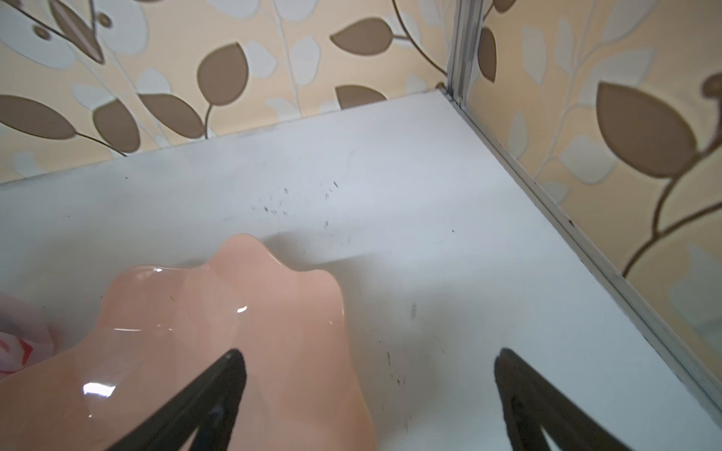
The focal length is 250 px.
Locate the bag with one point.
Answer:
(15,344)

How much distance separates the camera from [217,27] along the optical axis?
403 mm

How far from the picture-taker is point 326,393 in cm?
20.1

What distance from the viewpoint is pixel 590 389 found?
187 mm

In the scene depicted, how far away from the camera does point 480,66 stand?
1.503 feet

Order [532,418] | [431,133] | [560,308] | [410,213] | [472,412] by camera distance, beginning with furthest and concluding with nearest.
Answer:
[431,133], [410,213], [560,308], [472,412], [532,418]

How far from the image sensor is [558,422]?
2.61 inches

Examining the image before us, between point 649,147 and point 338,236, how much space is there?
0.307m

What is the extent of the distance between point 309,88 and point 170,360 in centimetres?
45.4

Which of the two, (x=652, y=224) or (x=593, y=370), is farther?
(x=652, y=224)

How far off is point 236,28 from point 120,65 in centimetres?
18.8

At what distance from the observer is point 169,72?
0.422 metres

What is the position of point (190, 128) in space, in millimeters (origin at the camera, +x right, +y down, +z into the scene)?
(-333, -166, 483)

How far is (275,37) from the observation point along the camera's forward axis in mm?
431

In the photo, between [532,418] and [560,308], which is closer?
[532,418]

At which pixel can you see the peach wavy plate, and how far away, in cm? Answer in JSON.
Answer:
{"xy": [234, 312], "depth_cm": 24.7}

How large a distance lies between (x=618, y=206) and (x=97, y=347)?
20.00 inches

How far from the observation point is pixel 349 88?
1.676 ft

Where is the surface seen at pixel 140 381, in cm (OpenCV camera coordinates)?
(-19.1, 12.6, 21.5)
